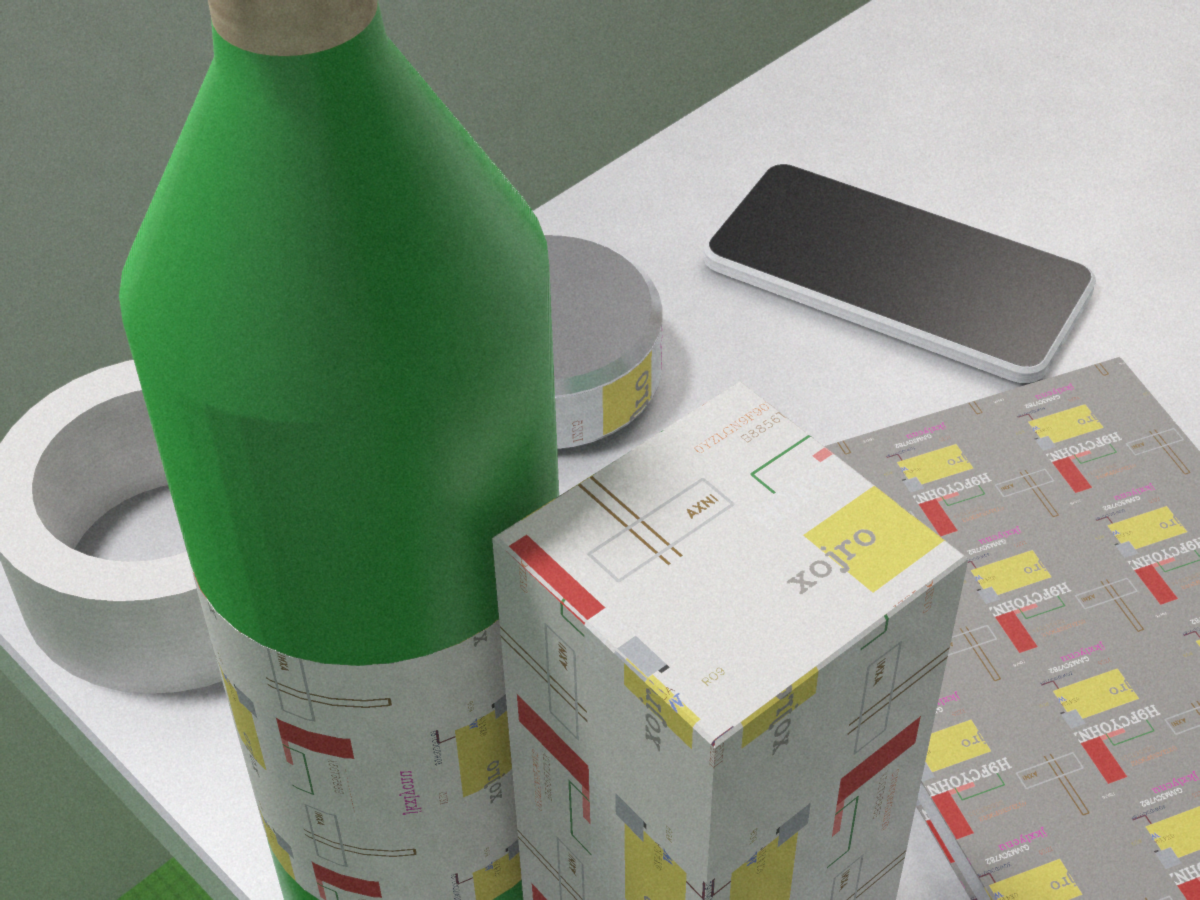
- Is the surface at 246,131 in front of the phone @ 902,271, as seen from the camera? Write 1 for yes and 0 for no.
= 1
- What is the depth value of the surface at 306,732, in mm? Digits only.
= 427
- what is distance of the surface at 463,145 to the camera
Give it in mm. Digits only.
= 356
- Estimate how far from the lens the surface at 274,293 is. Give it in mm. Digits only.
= 338
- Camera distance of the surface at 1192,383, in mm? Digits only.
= 677
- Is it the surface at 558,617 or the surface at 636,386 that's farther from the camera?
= surface at 636,386
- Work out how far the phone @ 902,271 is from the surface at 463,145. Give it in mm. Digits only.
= 381
